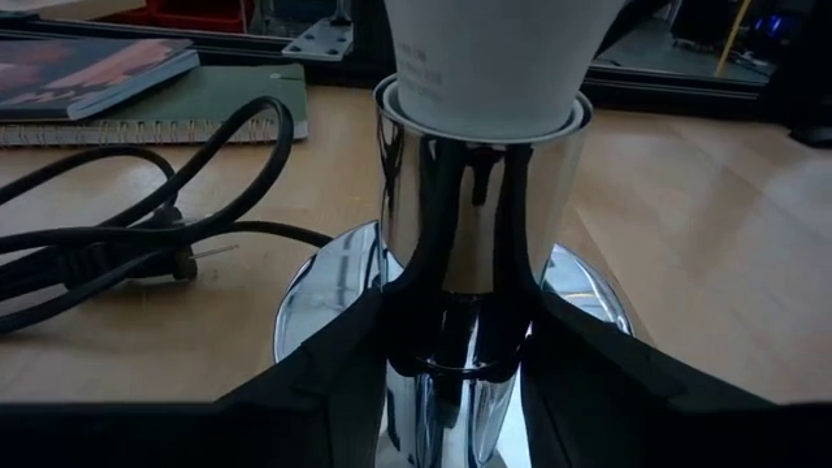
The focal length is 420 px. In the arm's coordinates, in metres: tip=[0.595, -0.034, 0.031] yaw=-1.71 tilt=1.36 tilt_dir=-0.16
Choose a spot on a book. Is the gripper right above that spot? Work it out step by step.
Book: at (189, 124)
Spot straight below the gripper: (442, 391)
Error right in the picture: about -0.151 m
Error up in the picture: about 0.170 m
Picture right, in the arm's axes = (cos(yaw), sin(yaw)) = (cos(-1.71), sin(-1.71)) = (-0.139, -0.990)
Picture up, in the arm's axes = (-sin(yaw), cos(yaw)) = (0.990, -0.139)
Move = error right * picture right + error up * picture up = -0.151 * (-0.139, -0.990) + 0.170 * (0.990, -0.139) = (0.189, 0.126) m
Target = tip + move = (0.595, -0.034) + (0.189, 0.126) = (0.784, 0.092) m
Distance to move = sqrt(0.189^2 + 0.126^2) = 0.227 m
Lined up (within 0.02 m)? 0.227 >= 0.02, so no
